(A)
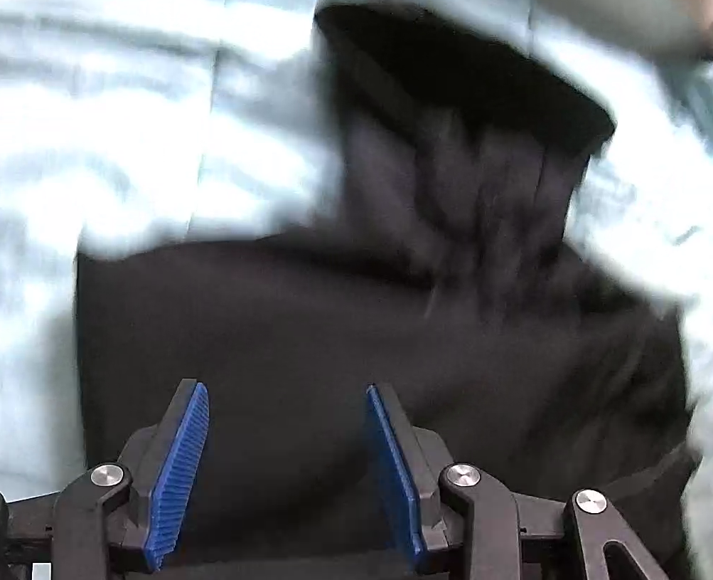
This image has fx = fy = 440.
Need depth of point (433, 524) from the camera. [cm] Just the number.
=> 7.2
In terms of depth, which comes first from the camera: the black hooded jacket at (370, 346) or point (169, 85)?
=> black hooded jacket at (370, 346)
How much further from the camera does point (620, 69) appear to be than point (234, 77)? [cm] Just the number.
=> 23.5
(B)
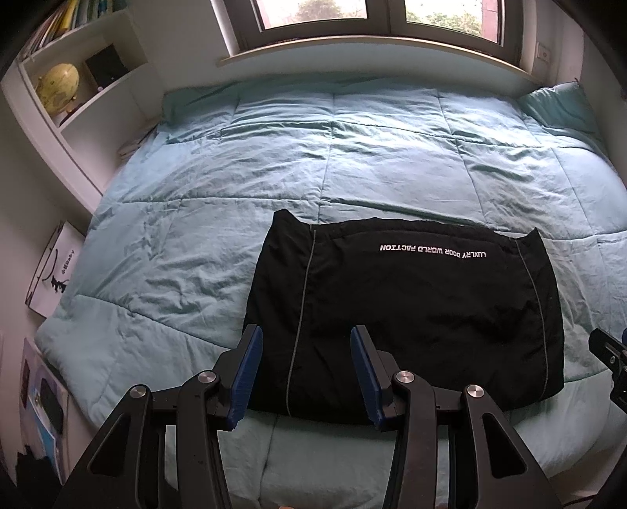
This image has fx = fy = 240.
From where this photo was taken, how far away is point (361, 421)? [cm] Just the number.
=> 26.3
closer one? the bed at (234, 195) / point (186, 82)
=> bed at (234, 195)
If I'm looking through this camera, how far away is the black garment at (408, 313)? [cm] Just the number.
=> 29.4
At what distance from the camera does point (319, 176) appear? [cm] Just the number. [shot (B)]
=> 54.1
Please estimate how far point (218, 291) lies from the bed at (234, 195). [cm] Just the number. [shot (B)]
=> 24.5
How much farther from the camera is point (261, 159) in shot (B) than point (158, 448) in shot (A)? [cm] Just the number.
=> 50.7
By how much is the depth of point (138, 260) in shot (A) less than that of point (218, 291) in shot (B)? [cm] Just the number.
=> 23.6
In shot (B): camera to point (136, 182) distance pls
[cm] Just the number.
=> 64.4
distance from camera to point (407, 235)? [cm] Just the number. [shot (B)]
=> 34.8
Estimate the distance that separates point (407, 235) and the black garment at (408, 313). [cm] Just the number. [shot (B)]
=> 12.4
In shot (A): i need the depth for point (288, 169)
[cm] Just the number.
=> 27.1
